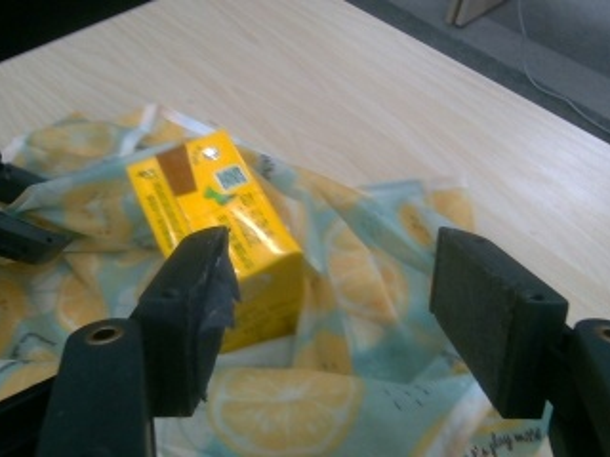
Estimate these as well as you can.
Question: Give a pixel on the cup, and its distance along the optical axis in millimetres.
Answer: Cup not visible.

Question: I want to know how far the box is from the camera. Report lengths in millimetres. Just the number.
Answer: 164

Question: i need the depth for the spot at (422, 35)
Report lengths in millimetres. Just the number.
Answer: 1451

